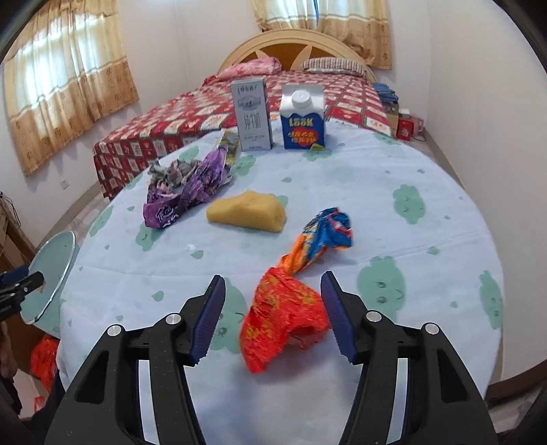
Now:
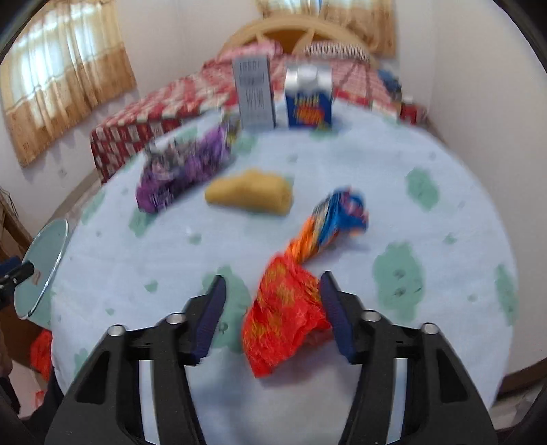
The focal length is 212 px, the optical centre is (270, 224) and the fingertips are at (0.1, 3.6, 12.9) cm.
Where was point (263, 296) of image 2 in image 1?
[257, 303]
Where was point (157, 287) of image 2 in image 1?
[163, 296]
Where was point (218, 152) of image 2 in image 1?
[218, 173]
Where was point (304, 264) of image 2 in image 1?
[295, 275]
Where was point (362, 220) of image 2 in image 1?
[348, 236]
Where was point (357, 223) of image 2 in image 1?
[344, 238]
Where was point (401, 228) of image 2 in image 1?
[385, 242]
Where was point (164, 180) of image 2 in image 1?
[168, 197]
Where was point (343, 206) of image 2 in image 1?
[331, 222]
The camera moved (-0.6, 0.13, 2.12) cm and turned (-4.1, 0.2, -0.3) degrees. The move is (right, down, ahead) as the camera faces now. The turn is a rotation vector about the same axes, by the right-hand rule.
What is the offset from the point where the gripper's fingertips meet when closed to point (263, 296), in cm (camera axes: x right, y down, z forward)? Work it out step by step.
Same point in image 1: (257, 303)
Lens distortion: too large to triangulate
Depth by eye ≈ 12.0 cm
Right of the camera = (x - centre x) × depth / focal length = (263 - 270) × 12.0 / 212 = -0.4 cm
Down from the camera = (y - centre y) × depth / focal length = (296 - 224) × 12.0 / 212 = 4.1 cm
Offset = (right, down, depth) - fingertips = (-0.4, 4.1, 12.0) - (0.1, 3.6, 12.9) = (-0.5, 0.5, -0.9) cm
Would closing now pinch that exact spot? yes
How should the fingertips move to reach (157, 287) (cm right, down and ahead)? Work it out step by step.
Same point in image 1: (163, 296)
Lens distortion: too large to triangulate
Depth by eye ≈ 15.9 cm
Right of the camera ≈ -9.9 cm
Down from the camera ≈ 5.4 cm
Offset = (right, down, depth) - fingertips = (-9.9, 5.4, 15.9) - (0.1, 3.6, 12.9) = (-10.0, 1.8, 3.0) cm
Would closing now pinch that exact spot? no
